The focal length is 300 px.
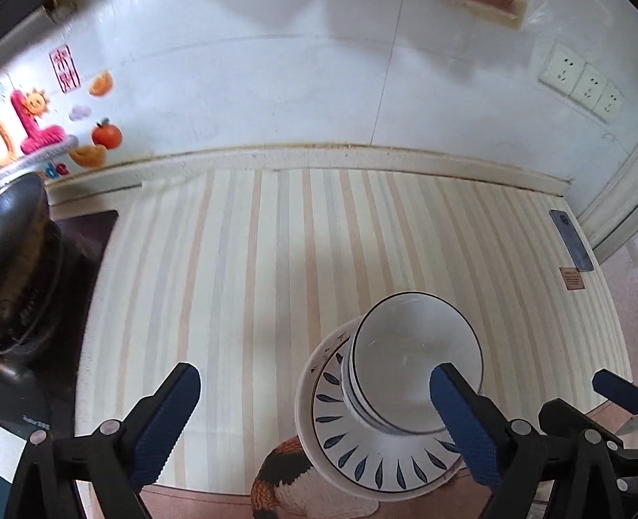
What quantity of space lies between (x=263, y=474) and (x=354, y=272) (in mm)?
269

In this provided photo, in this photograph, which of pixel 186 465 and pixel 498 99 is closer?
pixel 186 465

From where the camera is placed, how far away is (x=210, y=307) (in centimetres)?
33.7

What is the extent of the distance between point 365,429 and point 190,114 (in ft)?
1.546

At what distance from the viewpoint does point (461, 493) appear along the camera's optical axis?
0.230 metres

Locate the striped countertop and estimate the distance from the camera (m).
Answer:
[240,266], 0.370 m

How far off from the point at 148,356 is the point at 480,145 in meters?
0.624

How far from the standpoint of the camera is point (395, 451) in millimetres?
243

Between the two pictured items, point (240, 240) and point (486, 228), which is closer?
point (240, 240)

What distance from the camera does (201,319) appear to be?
32.9 centimetres

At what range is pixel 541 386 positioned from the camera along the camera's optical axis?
303mm

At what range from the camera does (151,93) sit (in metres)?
0.322

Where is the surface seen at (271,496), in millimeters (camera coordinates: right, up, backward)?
(-48, -245, -227)

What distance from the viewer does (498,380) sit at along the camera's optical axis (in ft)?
1.014

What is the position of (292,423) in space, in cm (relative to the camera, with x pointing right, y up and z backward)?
(-2.7, -17.4, -27.4)

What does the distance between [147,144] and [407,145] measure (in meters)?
0.439

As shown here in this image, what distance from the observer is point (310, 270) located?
374 mm

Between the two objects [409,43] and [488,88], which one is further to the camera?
[488,88]

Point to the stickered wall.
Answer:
(263, 74)
